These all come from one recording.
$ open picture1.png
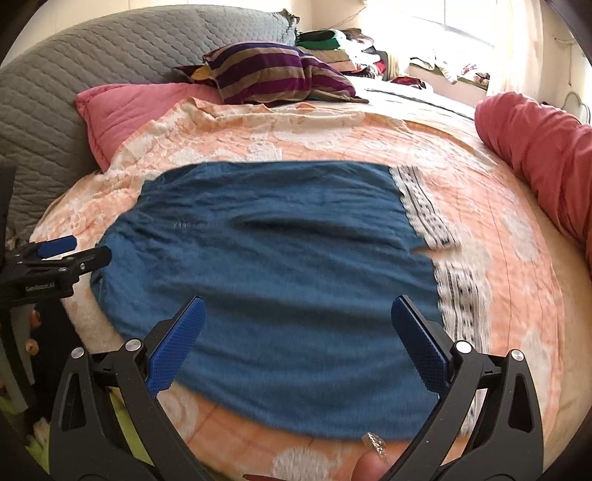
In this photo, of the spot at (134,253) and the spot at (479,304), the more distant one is the spot at (134,253).
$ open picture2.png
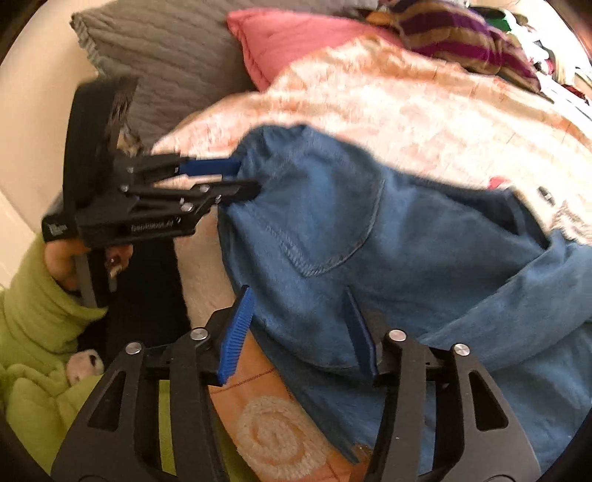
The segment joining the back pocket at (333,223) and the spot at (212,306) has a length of 11.6 cm.
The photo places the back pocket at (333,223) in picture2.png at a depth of 17.4 cm.
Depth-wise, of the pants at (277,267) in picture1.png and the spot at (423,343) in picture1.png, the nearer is the spot at (423,343) in picture1.png.
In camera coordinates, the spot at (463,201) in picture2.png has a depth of 14.9 cm.
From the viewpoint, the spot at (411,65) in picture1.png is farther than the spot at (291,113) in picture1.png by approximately 118.0 cm.
